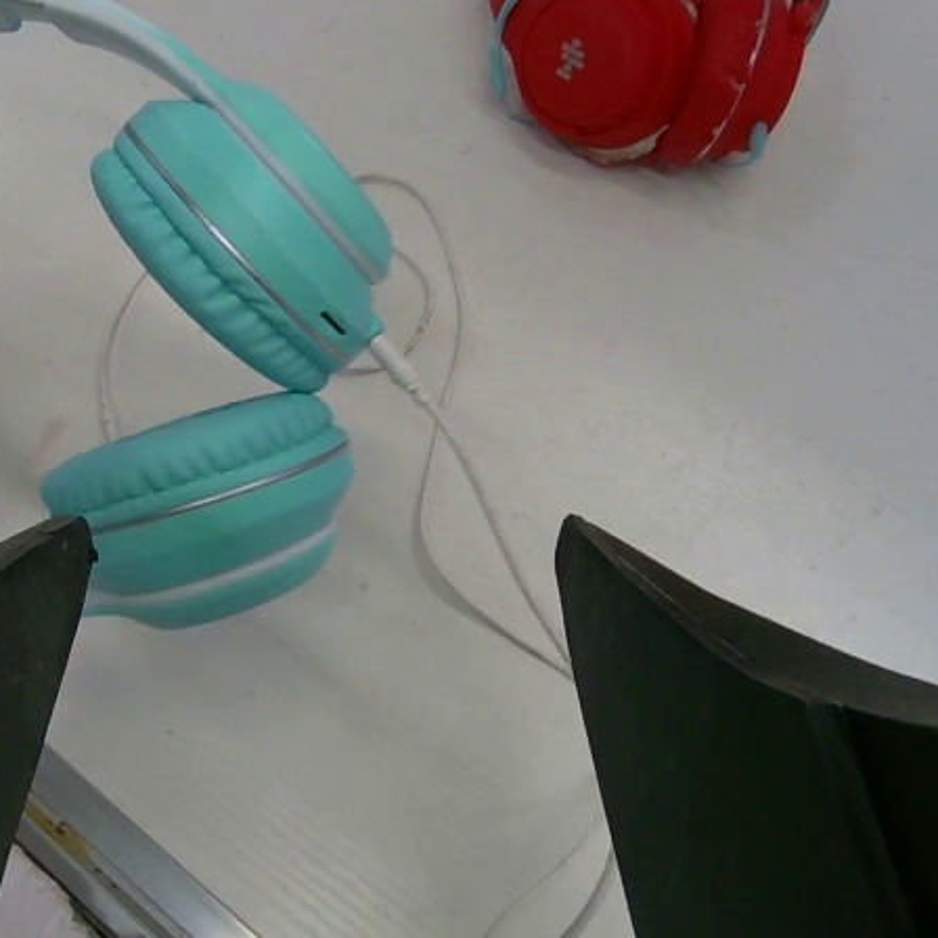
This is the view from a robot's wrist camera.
Moving straight along its axis, the tool tip reaches the level of the ear cup at (212, 507) after 4 centimetres.
The forward distance from the fingertips along the gripper's axis to the headphones at (650, 70) is 27 centimetres.
